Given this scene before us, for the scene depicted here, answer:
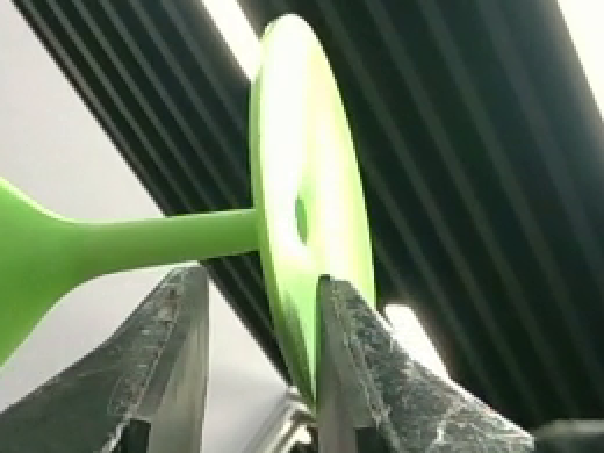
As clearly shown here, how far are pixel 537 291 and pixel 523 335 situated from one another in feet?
0.74

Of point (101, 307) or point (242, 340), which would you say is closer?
point (101, 307)

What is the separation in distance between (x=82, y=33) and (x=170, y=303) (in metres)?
3.42

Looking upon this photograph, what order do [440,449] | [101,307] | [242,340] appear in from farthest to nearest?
[242,340]
[101,307]
[440,449]

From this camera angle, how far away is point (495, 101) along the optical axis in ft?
8.27

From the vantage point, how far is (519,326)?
3.21m

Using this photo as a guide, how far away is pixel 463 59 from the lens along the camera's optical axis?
2.44 meters

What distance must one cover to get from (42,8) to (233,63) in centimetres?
85.4

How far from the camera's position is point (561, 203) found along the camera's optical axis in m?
2.65

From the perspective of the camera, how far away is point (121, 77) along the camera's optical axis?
11.308ft

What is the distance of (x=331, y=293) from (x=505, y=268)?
2.93 meters

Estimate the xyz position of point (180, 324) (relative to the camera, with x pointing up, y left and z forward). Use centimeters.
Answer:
(-1.2, 1.6, 11.6)

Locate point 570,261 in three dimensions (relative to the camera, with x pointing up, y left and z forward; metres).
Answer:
(-0.105, -0.830, 2.863)

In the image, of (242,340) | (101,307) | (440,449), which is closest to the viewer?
(440,449)

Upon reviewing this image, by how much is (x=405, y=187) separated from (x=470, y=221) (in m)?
0.24

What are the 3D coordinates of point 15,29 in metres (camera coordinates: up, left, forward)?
(0.185, 0.268, 0.834)

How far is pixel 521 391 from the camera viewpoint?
11.183 feet

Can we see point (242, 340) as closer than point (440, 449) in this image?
No

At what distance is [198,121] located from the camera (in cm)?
341.2

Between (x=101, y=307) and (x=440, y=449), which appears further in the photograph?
(x=101, y=307)

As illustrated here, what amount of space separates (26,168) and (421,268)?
8.183 feet

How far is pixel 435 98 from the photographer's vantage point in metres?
2.64

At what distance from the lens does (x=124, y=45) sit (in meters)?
3.29
